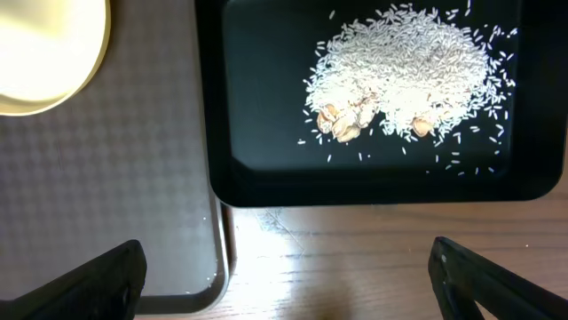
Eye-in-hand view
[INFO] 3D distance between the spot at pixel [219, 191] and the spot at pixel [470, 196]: 20.5 centimeters
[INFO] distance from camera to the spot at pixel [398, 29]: 24.1 centimeters
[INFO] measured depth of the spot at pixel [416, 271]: 27.8 centimeters
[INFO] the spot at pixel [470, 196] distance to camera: 23.2 centimeters
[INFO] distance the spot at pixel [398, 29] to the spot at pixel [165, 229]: 28.2 centimeters
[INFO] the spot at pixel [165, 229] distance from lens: 28.5 centimeters
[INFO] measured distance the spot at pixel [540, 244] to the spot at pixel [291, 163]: 24.4 centimeters
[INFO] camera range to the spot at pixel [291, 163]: 26.7 centimeters
